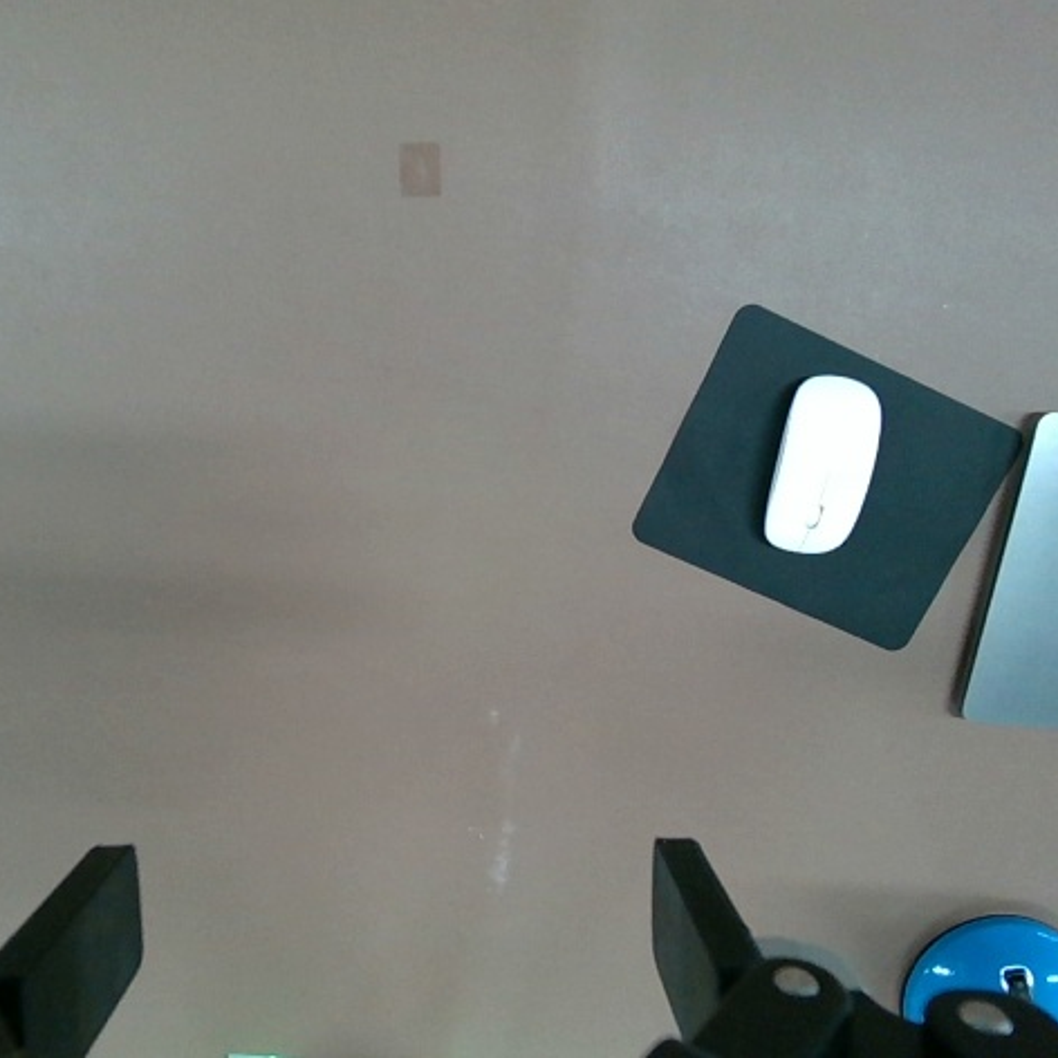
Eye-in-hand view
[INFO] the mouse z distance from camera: 0.54 metres
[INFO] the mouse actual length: 0.11 metres
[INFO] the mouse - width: 0.06 metres
